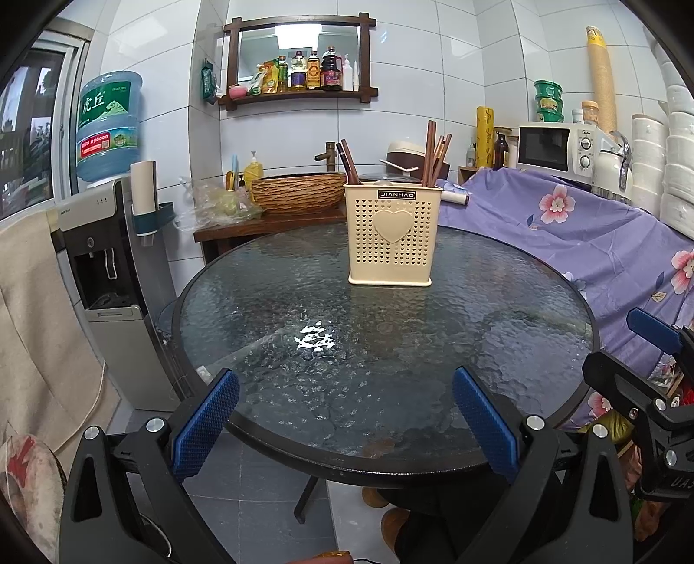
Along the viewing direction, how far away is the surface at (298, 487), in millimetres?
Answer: about 694 millimetres
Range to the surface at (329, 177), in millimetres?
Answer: about 890 millimetres
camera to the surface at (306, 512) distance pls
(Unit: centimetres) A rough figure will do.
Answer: about 63 centimetres
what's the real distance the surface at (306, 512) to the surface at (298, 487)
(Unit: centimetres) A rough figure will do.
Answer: about 9 centimetres
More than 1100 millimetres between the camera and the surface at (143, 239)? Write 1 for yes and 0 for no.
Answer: 0
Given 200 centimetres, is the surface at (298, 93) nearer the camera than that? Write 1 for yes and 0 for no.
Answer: 1
